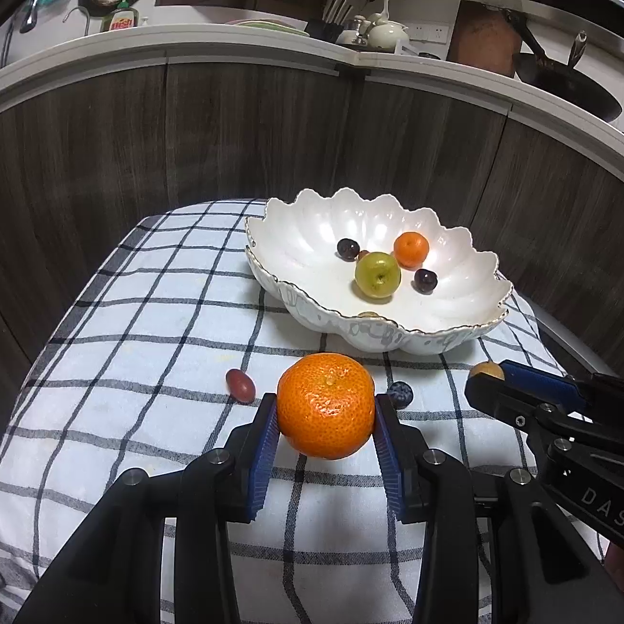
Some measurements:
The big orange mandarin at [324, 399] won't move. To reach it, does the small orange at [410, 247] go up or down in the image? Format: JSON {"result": "down"}
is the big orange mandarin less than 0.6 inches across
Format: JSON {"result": false}
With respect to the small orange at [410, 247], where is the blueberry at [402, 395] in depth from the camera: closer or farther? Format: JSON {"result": "closer"}
